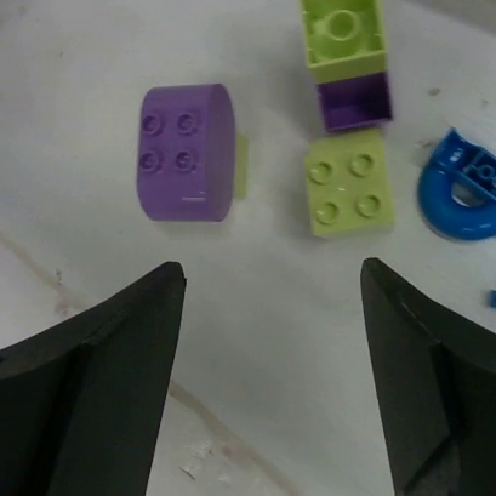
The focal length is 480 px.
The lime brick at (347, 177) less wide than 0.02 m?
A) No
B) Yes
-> A)
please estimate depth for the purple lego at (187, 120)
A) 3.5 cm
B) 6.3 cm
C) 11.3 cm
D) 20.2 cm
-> D)
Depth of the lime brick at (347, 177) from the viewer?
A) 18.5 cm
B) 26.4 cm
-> A)
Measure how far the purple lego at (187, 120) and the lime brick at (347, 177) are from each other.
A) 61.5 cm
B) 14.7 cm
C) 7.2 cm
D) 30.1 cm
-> C)
